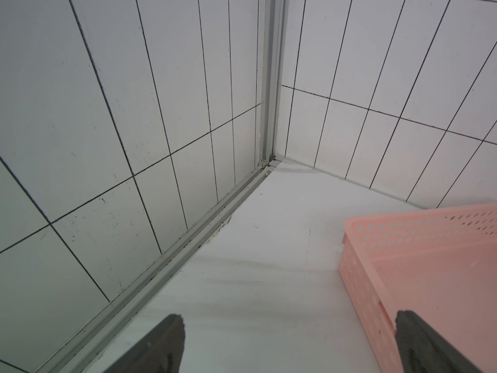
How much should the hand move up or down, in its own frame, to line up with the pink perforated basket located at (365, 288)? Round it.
down: 4 inches

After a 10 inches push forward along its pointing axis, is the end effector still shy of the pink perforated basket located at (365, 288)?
no

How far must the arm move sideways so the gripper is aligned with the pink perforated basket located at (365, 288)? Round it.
right: 4 inches

